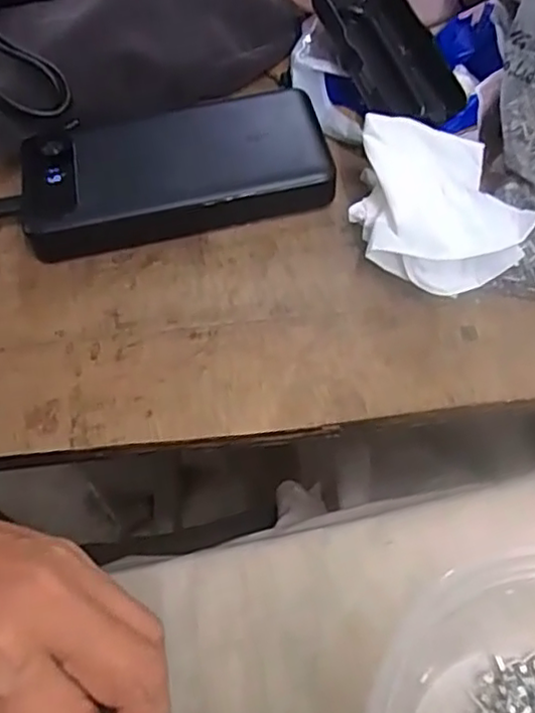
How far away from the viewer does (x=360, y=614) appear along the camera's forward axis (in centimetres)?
27.7

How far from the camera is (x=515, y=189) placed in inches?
12.54

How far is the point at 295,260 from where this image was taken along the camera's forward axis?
32.8 cm

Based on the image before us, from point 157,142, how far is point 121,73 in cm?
4.9

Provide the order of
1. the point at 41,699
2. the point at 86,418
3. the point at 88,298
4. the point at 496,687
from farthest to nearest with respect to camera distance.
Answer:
the point at 88,298 → the point at 86,418 → the point at 496,687 → the point at 41,699

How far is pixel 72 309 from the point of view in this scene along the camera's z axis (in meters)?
0.32

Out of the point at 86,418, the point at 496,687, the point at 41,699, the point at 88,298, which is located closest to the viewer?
the point at 41,699

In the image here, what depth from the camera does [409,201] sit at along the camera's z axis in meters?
0.30

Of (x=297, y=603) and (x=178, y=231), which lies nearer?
(x=297, y=603)

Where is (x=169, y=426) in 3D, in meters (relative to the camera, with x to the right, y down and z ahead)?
(-0.042, 0.029, 0.291)

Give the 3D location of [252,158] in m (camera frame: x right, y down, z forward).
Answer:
(-0.008, -0.101, 0.330)

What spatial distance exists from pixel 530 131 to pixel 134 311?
0.674ft

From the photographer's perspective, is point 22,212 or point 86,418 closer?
point 86,418

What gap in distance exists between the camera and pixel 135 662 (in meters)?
0.23

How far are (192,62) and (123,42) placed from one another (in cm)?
4.2

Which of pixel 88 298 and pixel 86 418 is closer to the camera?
pixel 86 418

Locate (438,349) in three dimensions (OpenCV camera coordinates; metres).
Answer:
(0.078, -0.004, 0.302)

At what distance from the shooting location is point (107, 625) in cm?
22.6

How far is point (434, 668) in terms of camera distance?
0.27m

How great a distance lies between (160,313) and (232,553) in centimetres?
11.2

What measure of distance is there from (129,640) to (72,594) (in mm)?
24

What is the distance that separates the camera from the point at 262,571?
0.29 metres

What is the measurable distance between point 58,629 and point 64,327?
14.2 centimetres
